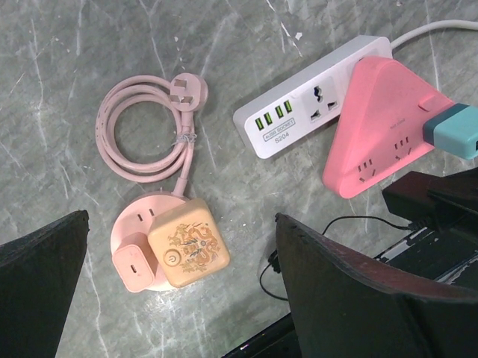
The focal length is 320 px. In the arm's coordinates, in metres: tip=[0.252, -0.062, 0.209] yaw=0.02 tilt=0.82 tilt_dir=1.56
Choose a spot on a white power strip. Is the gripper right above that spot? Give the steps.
White power strip: pixel (286, 113)
Spot straight below the gripper: (182, 186)
Error right in the picture: about 0.098 m
Error up in the picture: about 0.073 m
Picture right, in the arm's axes = (cos(yaw), sin(yaw)) = (cos(0.02), sin(0.02)) = (1.000, 0.020)
Picture up, in the arm's axes = (-sin(yaw), cos(yaw)) = (-0.020, 1.000)
Move = error right * picture right + error up * picture up = 0.098 * (1.000, 0.020) + 0.073 * (-0.020, 1.000) = (0.097, 0.075) m
New position = tip + move = (0.252, -0.062) + (0.097, 0.075) = (0.349, 0.013) m
Length of the move = sqrt(0.097^2 + 0.075^2) = 0.123 m
Lined up (within 0.02 m)? 0.123 >= 0.02, so no
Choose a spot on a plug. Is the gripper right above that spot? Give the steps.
Plug: pixel (466, 130)
Spot straight below the gripper: (182, 186)
Error right in the picture: about 0.244 m
Error up in the picture: about 0.056 m
Picture right, in the arm's axes = (cos(yaw), sin(yaw)) = (cos(0.02), sin(0.02)) = (1.000, 0.020)
Picture up, in the arm's axes = (-sin(yaw), cos(yaw)) = (-0.020, 1.000)
Move = error right * picture right + error up * picture up = 0.244 * (1.000, 0.020) + 0.056 * (-0.020, 1.000) = (0.243, 0.061) m
New position = tip + move = (0.252, -0.062) + (0.243, 0.061) = (0.495, -0.001) m
Length of the move = sqrt(0.243^2 + 0.061^2) = 0.251 m
Lined up (within 0.02 m)? 0.251 >= 0.02, so no
